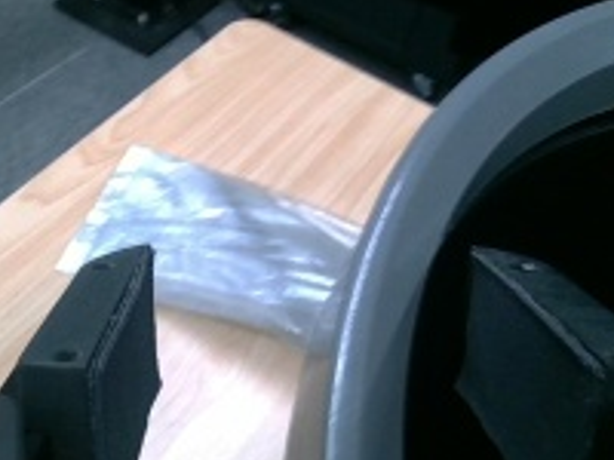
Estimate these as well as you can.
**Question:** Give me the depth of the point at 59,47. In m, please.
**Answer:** I'd say 1.520 m.

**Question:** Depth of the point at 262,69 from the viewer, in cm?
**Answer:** Somewhere near 56.2 cm.

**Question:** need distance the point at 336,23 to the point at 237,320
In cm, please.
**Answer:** It comes to 129.3 cm.

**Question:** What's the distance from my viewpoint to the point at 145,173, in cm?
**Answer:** It's 46.4 cm away.

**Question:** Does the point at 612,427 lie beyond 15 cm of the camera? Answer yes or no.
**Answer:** no

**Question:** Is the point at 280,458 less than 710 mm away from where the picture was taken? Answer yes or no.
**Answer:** yes

